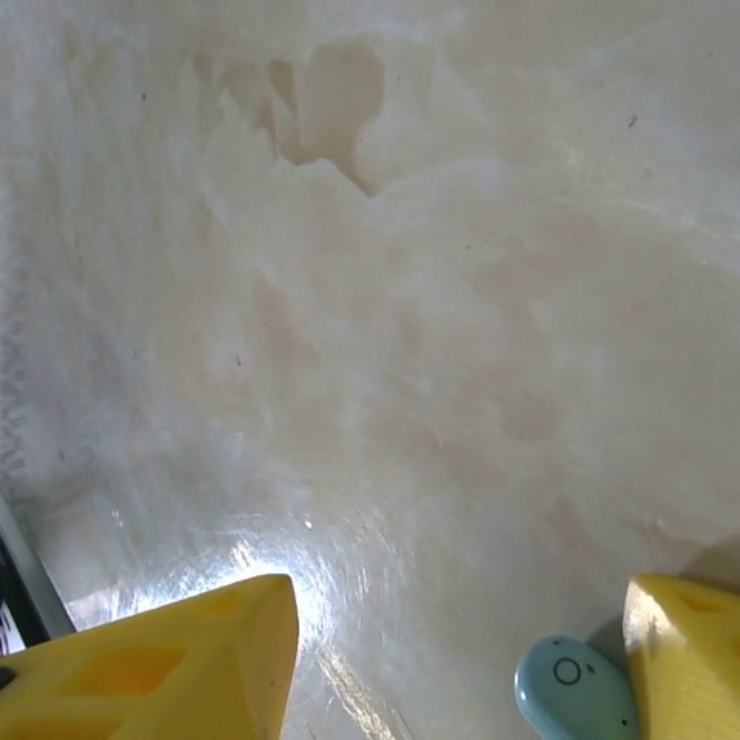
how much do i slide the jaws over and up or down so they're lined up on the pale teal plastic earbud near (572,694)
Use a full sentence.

Centering the claw on the pale teal plastic earbud near (572,694) means moving it 0.7 inches right and 0.4 inches down.

